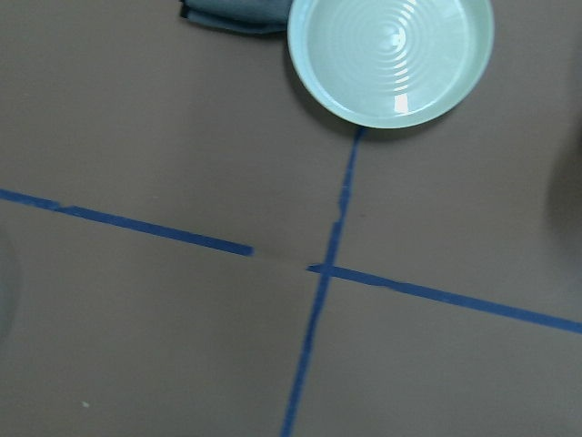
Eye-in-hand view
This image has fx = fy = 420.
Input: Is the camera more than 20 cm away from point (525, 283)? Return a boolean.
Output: true
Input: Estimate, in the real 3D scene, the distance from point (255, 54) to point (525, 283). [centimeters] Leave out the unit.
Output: 33.5
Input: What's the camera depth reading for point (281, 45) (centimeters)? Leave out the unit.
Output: 41.0
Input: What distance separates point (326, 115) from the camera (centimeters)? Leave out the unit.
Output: 40.5
